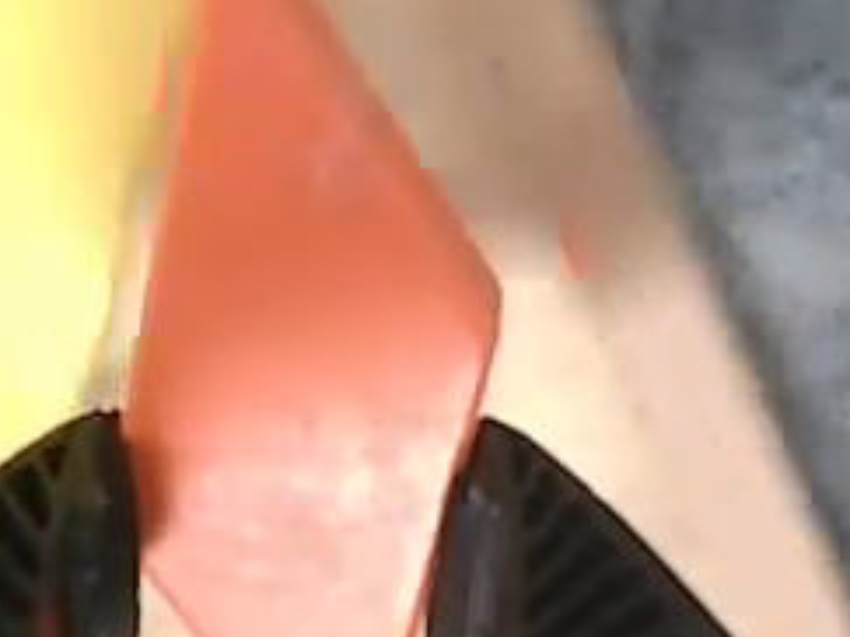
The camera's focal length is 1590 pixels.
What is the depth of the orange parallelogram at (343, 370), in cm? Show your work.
True span: about 2.7 cm
Endpoints: (137, 335), (482, 395)
Span in the image = sqrt((482 - 137)^2 + (395 - 335)^2) = 350 px
Depth = focal length * true span / span in the image = 1590 * 2.7 / 350 = 12.3 cm
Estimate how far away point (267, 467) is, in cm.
12.2
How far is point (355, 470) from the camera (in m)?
0.12
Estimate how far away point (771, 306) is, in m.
0.15
